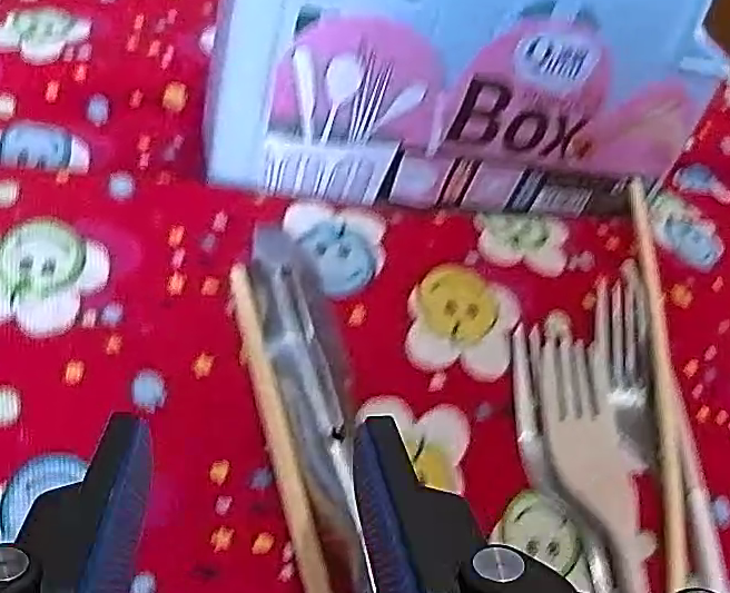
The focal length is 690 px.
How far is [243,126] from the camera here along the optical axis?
20.8 centimetres

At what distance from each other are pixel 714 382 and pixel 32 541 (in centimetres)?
22.2

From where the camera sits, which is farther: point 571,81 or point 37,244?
point 571,81

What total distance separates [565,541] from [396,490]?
9.5 centimetres

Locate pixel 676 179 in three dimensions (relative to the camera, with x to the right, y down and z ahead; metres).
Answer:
(0.166, -0.058, 0.334)

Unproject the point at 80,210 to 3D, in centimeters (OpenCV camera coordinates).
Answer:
(-8.4, -2.5, 19.1)

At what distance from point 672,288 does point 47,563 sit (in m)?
0.234

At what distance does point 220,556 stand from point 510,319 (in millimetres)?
112

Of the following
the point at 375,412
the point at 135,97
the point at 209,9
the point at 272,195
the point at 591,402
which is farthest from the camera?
the point at 209,9

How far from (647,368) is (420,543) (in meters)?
0.152

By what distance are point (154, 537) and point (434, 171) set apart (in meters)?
0.146

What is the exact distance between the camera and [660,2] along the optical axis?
0.193m

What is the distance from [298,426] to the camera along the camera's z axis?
0.167 metres

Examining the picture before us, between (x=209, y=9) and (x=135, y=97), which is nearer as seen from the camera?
(x=135, y=97)

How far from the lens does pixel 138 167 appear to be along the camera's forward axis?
0.760 ft

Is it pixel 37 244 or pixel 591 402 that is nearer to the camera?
pixel 37 244

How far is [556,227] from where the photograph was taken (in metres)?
0.251

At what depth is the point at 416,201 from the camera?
0.777 ft

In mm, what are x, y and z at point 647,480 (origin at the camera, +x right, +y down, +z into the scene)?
(85, 55, 189)

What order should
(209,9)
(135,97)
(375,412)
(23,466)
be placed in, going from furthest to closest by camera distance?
(209,9) > (135,97) > (375,412) > (23,466)

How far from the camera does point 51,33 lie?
0.789ft

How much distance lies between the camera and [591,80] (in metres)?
0.212

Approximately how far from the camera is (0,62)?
0.734ft
